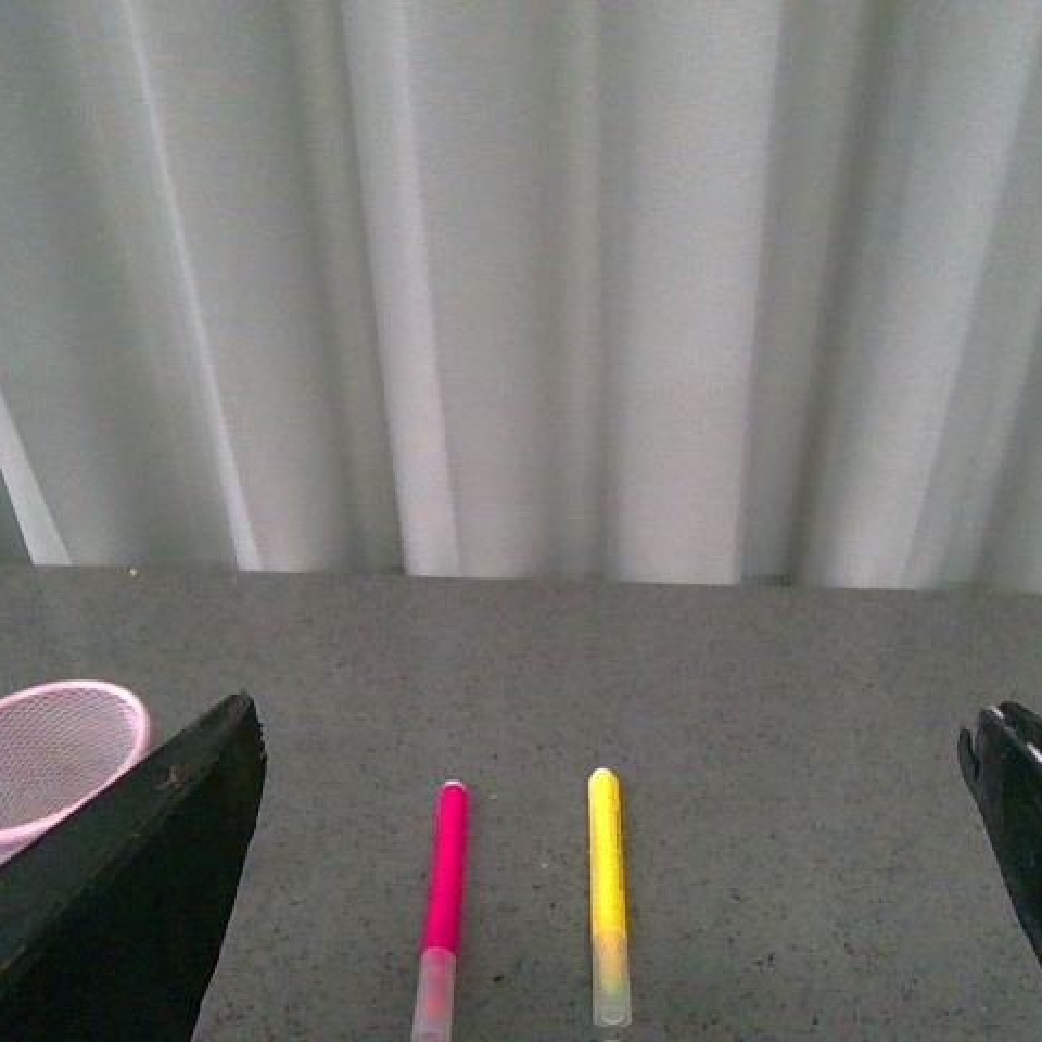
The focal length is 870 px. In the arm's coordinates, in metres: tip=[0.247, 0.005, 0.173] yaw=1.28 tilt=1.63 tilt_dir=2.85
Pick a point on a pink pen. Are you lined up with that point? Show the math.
Pink pen: at (443, 901)
Going straight down, the gripper lands: below the picture
Gap right in the picture ~ -0.056 m
Gap up in the picture ~ 0.190 m
Picture right, in the arm's axes = (cos(yaw), sin(yaw)) = (cos(1.28), sin(1.28)) = (0.287, 0.958)
Picture up, in the arm's axes = (-sin(yaw), cos(yaw)) = (-0.958, 0.287)
Move = gap right * picture right + gap up * picture up = -0.056 * (0.287, 0.958) + 0.190 * (-0.958, 0.287) = (-0.198, 0.001) m
Target = tip + move = (0.247, 0.005) + (-0.198, 0.001) = (0.049, 0.006) m
Length of the move = sqrt((-0.198)**2 + 0.001**2) = 0.198 m
Lined up (within 0.02 m)? 0.198 >= 0.02, so no
